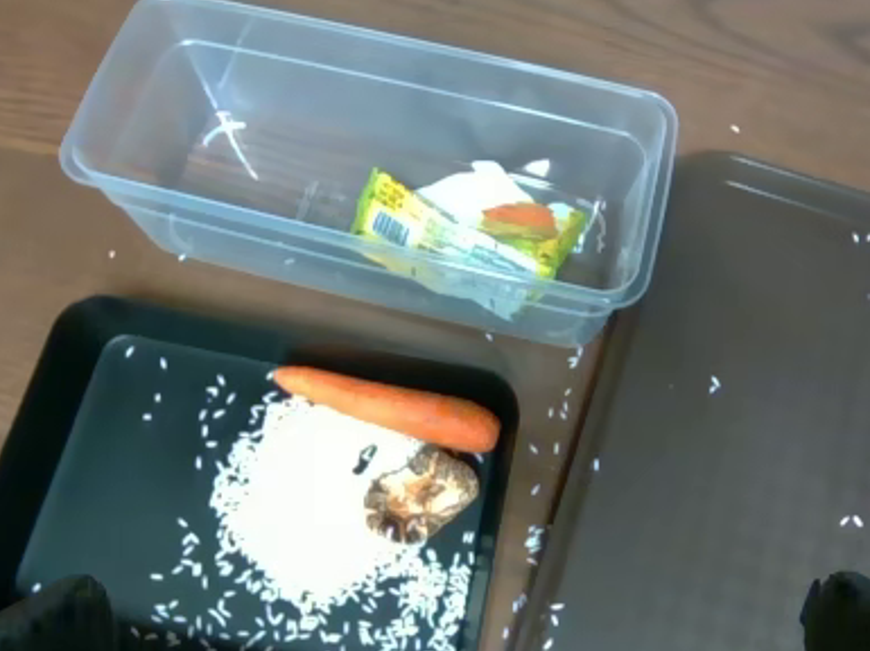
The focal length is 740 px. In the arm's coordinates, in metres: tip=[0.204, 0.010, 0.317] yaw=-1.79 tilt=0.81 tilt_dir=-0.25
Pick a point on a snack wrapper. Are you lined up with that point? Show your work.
Snack wrapper: at (412, 213)
Spot straight below the gripper: (443, 620)
Offset right in the picture: about -0.022 m
Offset up in the picture: about 0.225 m
Picture right, in the arm's axes = (cos(yaw), sin(yaw)) = (cos(-1.79), sin(-1.79)) = (-0.217, -0.976)
Picture up, in the arm's axes = (-sin(yaw), cos(yaw)) = (0.976, -0.217)
Move = offset right * picture right + offset up * picture up = -0.022 * (-0.217, -0.976) + 0.225 * (0.976, -0.217) = (0.224, -0.027) m
New position = tip + move = (0.204, 0.010) + (0.224, -0.027) = (0.428, -0.017) m
Distance to move = sqrt(0.224^2 + (-0.027)^2) = 0.226 m
Lined up (within 0.02 m)? 0.226 >= 0.02, so no
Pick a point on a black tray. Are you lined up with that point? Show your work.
Black tray: at (53, 509)
Spot straight below the gripper: (443, 620)
Offset right in the picture: about -0.224 m
Offset up in the picture: about 0.057 m
Picture right, in the arm's axes = (cos(yaw), sin(yaw)) = (cos(-1.79), sin(-1.79)) = (-0.217, -0.976)
Picture up, in the arm's axes = (-sin(yaw), cos(yaw)) = (0.976, -0.217)
Move = offset right * picture right + offset up * picture up = -0.224 * (-0.217, -0.976) + 0.057 * (0.976, -0.217) = (0.104, 0.206) m
New position = tip + move = (0.204, 0.010) + (0.104, 0.206) = (0.308, 0.216) m
Distance to move = sqrt(0.104^2 + 0.206^2) = 0.231 m
Lined up (within 0.02 m)? 0.231 >= 0.02, so no
